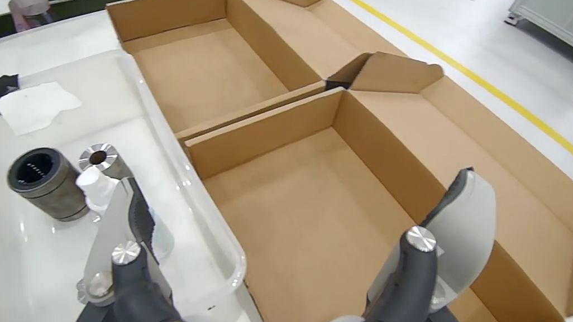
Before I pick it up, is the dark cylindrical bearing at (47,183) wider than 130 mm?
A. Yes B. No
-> B.
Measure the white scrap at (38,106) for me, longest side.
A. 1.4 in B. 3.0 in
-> B.
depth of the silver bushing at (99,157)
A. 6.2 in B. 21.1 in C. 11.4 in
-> C.
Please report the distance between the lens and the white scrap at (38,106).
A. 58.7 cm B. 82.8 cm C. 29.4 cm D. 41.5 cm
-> C.
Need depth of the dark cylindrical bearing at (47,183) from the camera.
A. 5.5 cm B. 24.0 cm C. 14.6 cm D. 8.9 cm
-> B.
